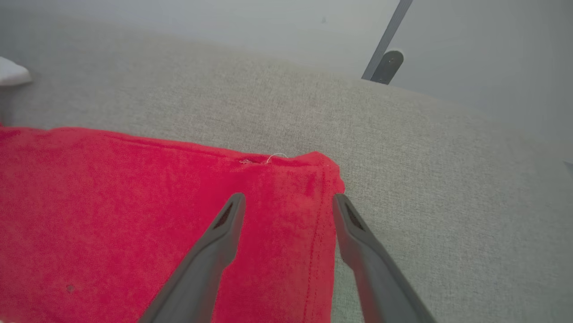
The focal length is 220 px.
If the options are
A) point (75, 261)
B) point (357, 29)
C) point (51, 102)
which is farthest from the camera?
point (357, 29)

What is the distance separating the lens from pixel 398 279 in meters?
0.065

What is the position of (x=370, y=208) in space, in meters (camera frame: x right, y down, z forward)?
(0.067, 0.024, 0.178)

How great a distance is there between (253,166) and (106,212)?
10.7cm

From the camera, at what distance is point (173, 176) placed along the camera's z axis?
16.7 centimetres

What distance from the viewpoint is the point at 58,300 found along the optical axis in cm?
12.8

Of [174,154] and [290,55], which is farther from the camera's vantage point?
[290,55]

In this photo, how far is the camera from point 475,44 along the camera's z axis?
0.388 meters

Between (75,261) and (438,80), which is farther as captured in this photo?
(438,80)

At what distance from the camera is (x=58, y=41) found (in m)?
0.224

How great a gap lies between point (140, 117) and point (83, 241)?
0.105m

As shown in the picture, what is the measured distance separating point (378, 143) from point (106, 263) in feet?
0.756

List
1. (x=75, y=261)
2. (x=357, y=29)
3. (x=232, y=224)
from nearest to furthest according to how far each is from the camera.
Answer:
(x=232, y=224), (x=75, y=261), (x=357, y=29)

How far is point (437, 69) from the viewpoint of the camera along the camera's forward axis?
1.454ft

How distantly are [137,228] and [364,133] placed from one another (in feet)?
0.662

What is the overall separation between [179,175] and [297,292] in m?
0.120

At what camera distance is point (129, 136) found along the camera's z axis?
175 mm

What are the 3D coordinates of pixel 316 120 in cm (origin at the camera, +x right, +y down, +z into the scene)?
(2.9, -5.6, 21.1)

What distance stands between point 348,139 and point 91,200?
0.688ft

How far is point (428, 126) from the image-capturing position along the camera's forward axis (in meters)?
0.227

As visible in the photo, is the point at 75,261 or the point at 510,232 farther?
the point at 510,232

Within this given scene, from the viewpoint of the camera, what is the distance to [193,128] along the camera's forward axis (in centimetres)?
18.8

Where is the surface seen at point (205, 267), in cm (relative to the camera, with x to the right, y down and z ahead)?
(-2.6, 2.9, 7.1)
